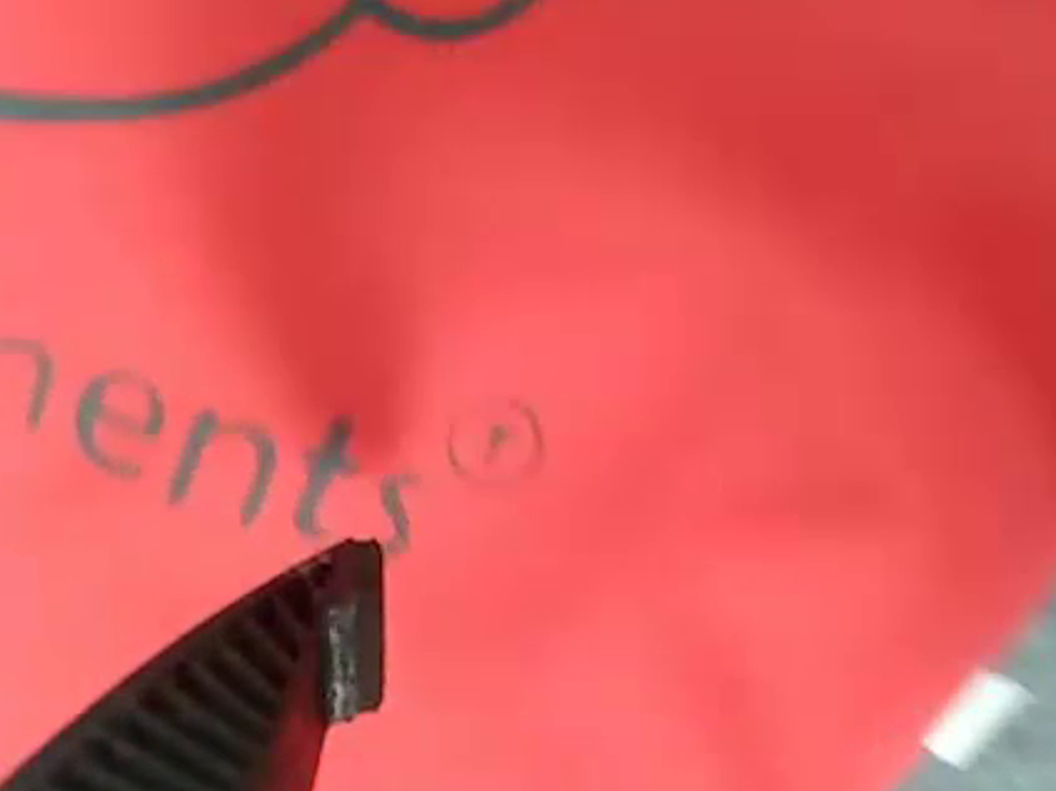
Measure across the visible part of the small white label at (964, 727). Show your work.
True span ≈ 1.9 cm
Opposite edges: (937, 758), (1007, 680)
Span in the image = sqrt((1007 - 937)^2 + (758 - 680)^2) = 105 px
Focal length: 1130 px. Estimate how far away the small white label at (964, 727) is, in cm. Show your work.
Depth = focal length * true span / span in the image = 1130 * 1.9 / 105 = 20.4 cm
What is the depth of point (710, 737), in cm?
19.9
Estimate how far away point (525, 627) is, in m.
0.193
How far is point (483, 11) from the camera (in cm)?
15.4
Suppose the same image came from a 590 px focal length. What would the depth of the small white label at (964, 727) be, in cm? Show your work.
Depth = focal length * true span / span in the image = 590 * 1.9 / 105 = 10.7 cm
